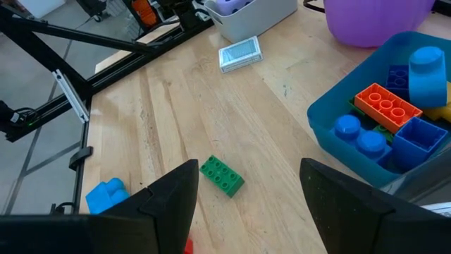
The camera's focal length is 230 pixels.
Operator: To group a napkin with the teal plastic bin at pixel (x=393, y=52), which side of the photo, left or right, should it be placed on?
1) left
2) right
Robot: 2)
Operator: Within the frame, could more equal-width items be lined up side by side to the left of the teal plastic bin at pixel (x=393, y=52) than to its right?
1) no
2) yes
Robot: 2)
